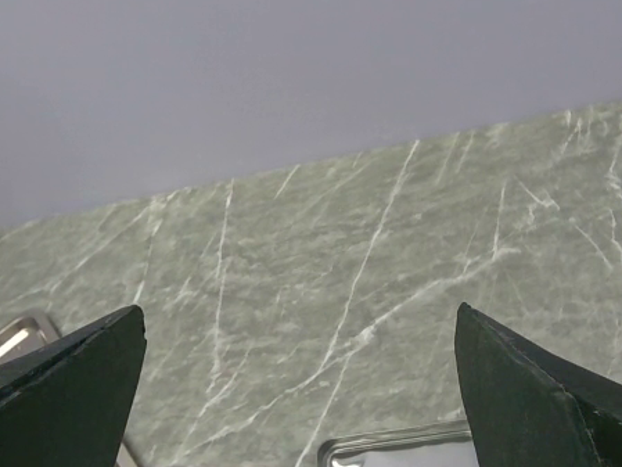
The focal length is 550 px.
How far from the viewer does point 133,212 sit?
2.432 feet

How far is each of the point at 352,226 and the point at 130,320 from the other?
437 millimetres

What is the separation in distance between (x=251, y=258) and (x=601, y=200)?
13.52 inches

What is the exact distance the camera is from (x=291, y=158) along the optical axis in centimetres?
68.9

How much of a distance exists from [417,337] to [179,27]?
1.367 ft

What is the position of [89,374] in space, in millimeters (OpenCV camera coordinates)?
(-47, 30, 113)

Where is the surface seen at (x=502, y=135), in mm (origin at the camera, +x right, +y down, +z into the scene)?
(207, -106, 590)

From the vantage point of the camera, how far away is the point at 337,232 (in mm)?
568

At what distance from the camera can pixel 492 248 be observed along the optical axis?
0.478 metres

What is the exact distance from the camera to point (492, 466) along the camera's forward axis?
113 millimetres

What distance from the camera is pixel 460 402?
0.385m

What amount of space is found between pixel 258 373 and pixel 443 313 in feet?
0.546

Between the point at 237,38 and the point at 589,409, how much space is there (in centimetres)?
58.3

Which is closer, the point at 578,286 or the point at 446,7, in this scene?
the point at 578,286

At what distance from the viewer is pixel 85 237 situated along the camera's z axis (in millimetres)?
740

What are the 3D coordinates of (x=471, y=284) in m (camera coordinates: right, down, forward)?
(0.136, 0.044, 0.458)

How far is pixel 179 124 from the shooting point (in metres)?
0.682

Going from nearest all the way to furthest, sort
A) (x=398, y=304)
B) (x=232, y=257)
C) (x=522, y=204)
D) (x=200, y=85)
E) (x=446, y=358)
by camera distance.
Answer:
(x=446, y=358), (x=398, y=304), (x=522, y=204), (x=232, y=257), (x=200, y=85)

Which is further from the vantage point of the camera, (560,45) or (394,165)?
(394,165)

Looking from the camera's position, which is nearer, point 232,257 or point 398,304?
point 398,304

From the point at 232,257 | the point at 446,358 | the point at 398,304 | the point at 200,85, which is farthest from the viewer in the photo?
the point at 200,85

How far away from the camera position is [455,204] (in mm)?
536

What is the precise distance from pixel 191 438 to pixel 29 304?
1.141ft
